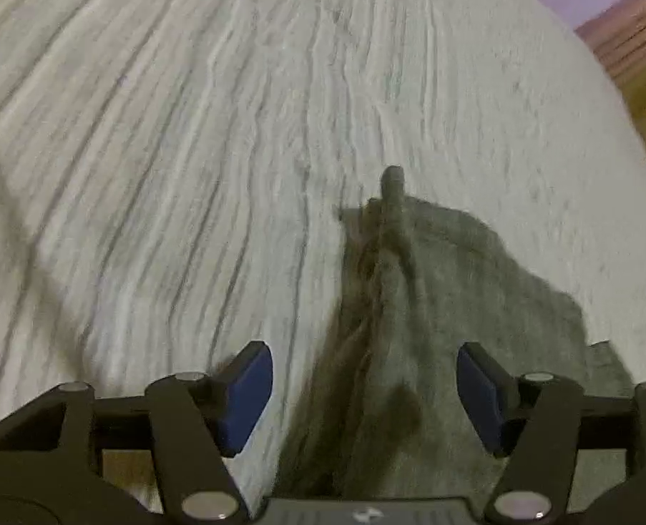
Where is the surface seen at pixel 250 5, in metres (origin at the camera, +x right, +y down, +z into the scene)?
(-0.045, -0.149, 0.282)

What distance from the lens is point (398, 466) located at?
0.169m

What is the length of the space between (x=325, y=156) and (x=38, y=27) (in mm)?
152

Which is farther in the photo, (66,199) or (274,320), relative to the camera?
(274,320)

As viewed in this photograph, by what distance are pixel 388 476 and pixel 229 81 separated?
18.3cm

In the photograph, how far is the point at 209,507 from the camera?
0.064 meters

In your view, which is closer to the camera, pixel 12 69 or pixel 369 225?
pixel 12 69

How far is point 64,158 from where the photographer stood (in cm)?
15.8

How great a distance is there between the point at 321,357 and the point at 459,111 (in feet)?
1.029

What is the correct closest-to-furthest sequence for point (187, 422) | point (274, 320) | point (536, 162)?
point (187, 422)
point (274, 320)
point (536, 162)

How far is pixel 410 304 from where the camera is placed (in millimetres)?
209

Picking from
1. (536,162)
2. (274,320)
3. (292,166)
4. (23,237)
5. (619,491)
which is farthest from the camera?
(536,162)

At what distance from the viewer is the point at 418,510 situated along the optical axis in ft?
0.205

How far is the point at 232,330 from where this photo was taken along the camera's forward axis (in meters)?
0.175

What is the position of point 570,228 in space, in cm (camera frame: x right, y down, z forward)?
(25.3, -3.4, 50.1)

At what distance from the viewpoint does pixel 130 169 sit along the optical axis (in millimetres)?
176

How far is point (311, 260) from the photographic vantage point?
0.721 ft

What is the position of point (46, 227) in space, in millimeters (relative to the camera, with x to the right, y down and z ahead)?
(-84, -10, 144)

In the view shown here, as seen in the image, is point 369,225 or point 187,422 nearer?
point 187,422

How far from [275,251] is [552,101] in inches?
25.71

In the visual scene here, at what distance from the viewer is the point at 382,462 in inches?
6.66

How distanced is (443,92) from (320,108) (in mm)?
188

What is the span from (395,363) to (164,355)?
3.28 inches
